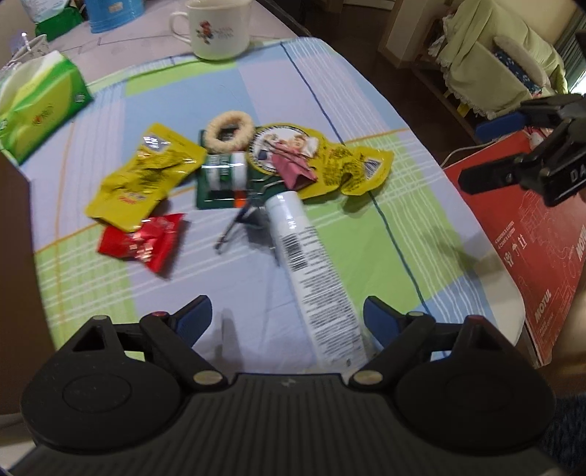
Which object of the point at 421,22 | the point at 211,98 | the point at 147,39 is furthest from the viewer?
the point at 421,22

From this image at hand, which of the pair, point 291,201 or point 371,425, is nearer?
point 371,425

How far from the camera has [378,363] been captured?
0.214 feet

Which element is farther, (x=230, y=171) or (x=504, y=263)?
(x=504, y=263)

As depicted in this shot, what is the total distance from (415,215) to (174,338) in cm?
23.4

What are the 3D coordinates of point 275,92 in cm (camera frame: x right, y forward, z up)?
(-1.9, 28.2, 16.7)

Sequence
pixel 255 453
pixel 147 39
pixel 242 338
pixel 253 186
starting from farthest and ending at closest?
pixel 147 39 > pixel 253 186 > pixel 242 338 > pixel 255 453

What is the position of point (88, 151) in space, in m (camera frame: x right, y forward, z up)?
(-0.220, 0.221, 0.092)

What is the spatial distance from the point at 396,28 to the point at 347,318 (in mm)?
2167

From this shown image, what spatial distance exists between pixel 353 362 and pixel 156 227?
17.7 cm

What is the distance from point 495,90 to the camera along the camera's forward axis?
1107 mm

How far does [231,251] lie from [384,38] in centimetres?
223.4

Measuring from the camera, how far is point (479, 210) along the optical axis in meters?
0.378

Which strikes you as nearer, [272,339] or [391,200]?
[272,339]

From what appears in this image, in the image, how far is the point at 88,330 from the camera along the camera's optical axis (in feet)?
0.226

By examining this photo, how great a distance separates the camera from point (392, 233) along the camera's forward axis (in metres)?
0.232

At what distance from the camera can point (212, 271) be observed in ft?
0.649

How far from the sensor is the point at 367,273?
21.4 cm

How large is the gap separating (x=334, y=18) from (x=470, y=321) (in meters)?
2.787

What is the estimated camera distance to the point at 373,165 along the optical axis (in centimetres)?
24.3

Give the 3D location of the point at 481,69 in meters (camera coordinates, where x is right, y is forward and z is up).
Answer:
(1.153, 1.115, 1.013)

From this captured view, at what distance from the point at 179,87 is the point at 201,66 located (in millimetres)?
50

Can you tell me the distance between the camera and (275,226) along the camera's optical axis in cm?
19.8
